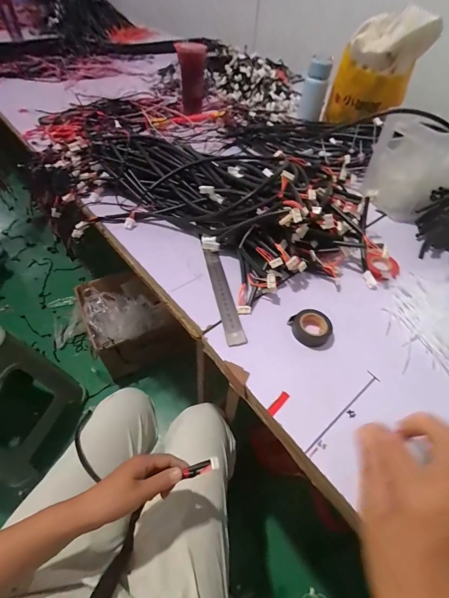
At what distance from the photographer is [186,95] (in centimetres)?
84.2

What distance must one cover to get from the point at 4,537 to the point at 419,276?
0.650m

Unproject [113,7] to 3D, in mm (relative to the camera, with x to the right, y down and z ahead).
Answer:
(-416, -1097, 1064)

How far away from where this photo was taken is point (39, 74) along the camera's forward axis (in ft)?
3.051

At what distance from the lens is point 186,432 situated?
61.5 cm

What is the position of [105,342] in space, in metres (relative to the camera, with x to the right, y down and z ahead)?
(-0.402, 0.149, 0.957)

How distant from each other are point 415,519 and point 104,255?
1.438 metres

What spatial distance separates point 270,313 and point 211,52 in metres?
1.351

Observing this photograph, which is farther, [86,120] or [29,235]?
[29,235]

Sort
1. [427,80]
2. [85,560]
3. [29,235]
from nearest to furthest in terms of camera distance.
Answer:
[85,560], [427,80], [29,235]

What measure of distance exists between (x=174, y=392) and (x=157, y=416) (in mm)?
109

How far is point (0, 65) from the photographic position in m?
0.868

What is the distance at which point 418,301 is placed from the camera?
1.423 ft

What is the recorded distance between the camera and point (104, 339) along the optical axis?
97.1 cm

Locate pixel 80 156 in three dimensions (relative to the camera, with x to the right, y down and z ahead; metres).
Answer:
(-0.288, -0.286, 0.567)

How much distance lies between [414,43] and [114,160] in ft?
2.249

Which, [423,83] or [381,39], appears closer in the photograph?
[381,39]

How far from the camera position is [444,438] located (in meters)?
0.211

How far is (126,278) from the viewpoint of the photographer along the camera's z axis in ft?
3.460

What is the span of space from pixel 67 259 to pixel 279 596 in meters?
1.511

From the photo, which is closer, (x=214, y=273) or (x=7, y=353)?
(x=214, y=273)

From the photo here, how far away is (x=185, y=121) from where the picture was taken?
0.791 m

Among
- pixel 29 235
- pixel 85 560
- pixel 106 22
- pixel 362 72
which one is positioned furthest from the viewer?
pixel 29 235
